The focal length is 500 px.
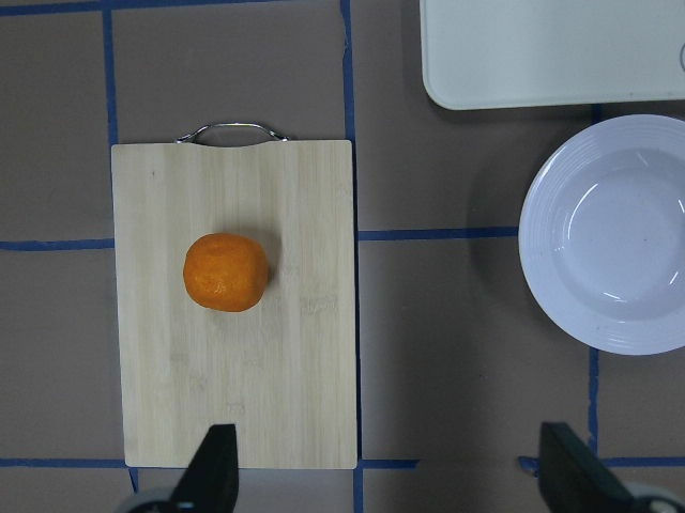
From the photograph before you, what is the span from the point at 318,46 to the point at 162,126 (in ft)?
0.575

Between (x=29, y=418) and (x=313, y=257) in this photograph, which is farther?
(x=29, y=418)

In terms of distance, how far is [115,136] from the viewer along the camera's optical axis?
50.1cm

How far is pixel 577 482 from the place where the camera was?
122 millimetres

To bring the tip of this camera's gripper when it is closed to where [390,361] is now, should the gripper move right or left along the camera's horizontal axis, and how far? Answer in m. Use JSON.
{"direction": "right", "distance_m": 0.033}

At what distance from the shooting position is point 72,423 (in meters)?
0.525

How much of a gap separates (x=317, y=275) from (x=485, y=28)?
0.289 meters

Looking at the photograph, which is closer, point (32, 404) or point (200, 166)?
point (200, 166)

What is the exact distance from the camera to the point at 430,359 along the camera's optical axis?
50.6cm

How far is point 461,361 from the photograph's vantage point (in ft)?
1.656

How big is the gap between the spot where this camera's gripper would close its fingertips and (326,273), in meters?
0.333

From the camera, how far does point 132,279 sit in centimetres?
49.6

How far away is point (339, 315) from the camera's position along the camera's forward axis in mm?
492

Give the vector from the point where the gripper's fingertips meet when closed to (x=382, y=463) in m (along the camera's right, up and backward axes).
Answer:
(0.026, -0.155, -0.355)

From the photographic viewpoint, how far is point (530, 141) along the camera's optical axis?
0.487 meters

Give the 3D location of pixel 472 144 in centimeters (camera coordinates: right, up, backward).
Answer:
(12.5, 11.2, -48.9)

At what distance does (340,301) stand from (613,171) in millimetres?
289

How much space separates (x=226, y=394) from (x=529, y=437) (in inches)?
12.27

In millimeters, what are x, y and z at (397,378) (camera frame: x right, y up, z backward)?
(54, -123, -508)

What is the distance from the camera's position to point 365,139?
0.492 meters

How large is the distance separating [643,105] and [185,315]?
0.495m

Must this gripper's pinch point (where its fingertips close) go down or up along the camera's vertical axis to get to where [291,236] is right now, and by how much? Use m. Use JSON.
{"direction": "up", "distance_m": 0.079}

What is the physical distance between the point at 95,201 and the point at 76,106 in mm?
97

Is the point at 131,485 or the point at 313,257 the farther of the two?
the point at 131,485

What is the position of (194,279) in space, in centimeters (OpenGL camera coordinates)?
(-13.1, -1.8, -43.0)
